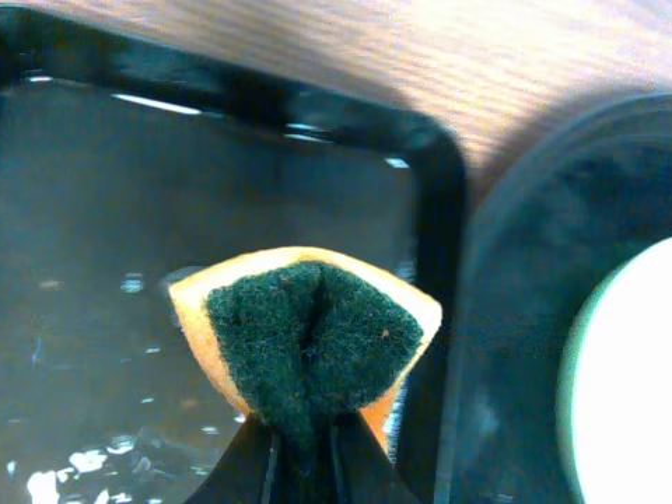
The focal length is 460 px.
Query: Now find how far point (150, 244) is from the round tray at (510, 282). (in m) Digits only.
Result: 0.170
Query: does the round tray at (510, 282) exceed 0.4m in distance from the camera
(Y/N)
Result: N
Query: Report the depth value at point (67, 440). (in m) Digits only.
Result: 0.159
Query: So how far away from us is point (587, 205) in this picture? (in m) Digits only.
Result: 0.252
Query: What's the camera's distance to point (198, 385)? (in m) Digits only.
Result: 0.176
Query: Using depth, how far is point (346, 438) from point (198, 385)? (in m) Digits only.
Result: 0.118
